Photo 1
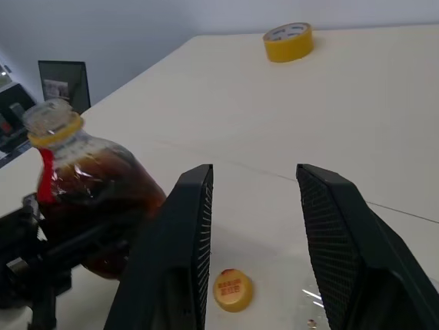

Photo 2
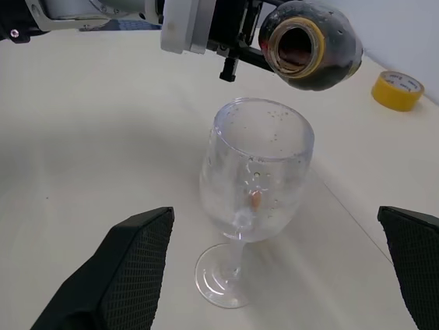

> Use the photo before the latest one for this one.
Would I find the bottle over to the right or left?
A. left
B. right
A.
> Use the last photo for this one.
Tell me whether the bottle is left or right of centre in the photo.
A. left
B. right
B.
